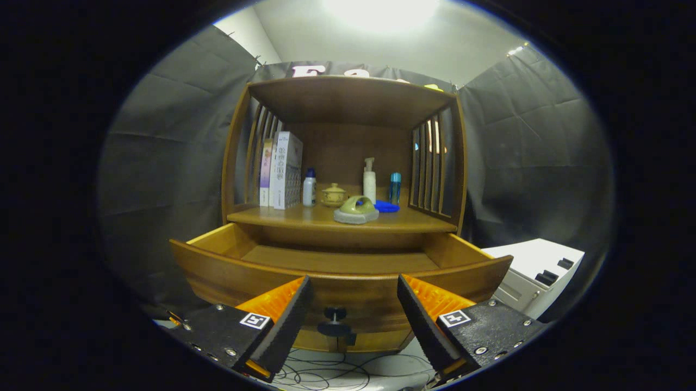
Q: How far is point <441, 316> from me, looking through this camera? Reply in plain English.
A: From the viewpoint of this photo, point <441, 316> is 6 cm away.
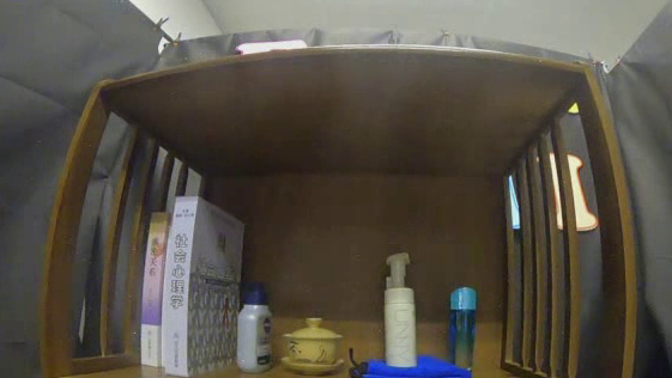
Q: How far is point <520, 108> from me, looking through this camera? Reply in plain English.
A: From the viewpoint of this photo, point <520, 108> is 42 cm away.
